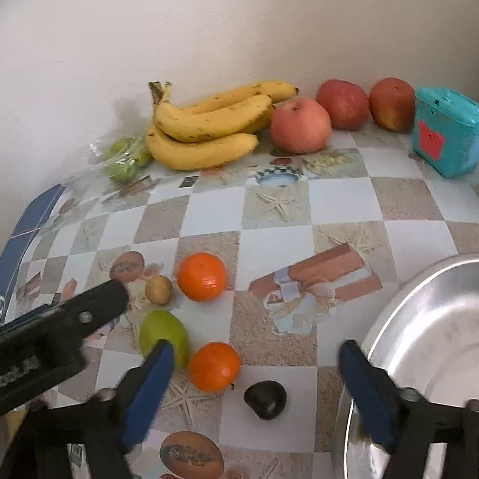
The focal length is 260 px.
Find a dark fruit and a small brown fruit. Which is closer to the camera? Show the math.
Dark fruit: at (266, 396), depth ≈ 14.6 cm
Small brown fruit: at (159, 287), depth ≈ 20.9 cm
Depths: 14.6 < 20.9
Closer: dark fruit
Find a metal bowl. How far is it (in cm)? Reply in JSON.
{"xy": [449, 332], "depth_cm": 14.6}
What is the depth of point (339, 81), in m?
0.26
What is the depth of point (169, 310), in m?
0.22
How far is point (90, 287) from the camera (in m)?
0.26
